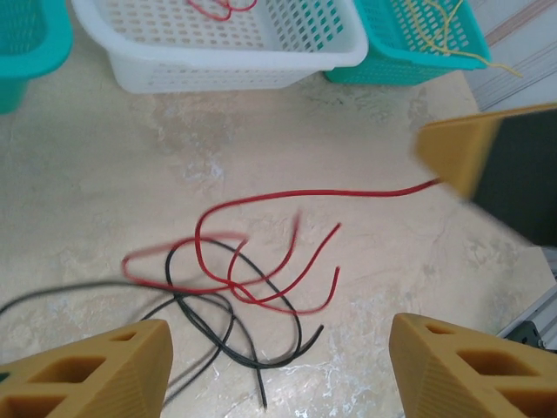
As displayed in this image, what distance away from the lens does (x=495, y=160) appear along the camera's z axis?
0.450 feet

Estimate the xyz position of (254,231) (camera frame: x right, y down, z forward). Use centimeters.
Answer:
(-2.0, 2.4, 34.0)

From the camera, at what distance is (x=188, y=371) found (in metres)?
0.274

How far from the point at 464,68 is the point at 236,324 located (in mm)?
425

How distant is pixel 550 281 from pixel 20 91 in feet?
2.569

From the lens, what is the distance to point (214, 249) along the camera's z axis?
1.032ft

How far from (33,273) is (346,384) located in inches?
11.69

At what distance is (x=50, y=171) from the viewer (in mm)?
268

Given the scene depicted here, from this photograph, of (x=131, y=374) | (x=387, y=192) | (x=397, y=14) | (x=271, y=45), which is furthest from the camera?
(x=397, y=14)

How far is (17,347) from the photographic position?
228 millimetres

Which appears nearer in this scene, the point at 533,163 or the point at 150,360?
the point at 150,360

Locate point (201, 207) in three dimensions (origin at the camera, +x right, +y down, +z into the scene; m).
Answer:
(-0.069, 0.001, 0.320)

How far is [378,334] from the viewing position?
37.7 centimetres

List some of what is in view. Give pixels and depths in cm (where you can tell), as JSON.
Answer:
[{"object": "table", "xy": [104, 174], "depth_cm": 28.6}, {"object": "black cable", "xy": [228, 324]}, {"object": "red cable", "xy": [284, 259]}]

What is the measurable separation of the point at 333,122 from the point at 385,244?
0.169 metres

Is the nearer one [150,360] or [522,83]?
[150,360]

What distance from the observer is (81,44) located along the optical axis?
0.308 m

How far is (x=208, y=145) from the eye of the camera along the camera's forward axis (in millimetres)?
342
